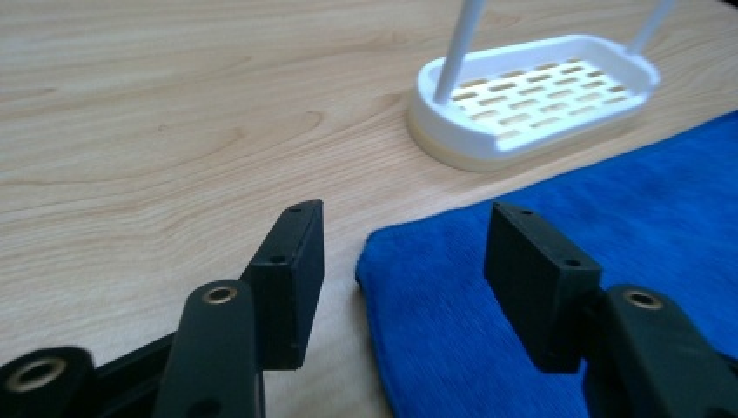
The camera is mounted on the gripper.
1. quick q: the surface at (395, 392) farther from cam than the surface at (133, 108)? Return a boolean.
False
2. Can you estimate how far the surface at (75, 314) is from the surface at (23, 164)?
Approx. 8 cm
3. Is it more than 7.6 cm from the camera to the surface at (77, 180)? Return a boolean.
True
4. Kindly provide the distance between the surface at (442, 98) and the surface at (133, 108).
Approx. 15 cm
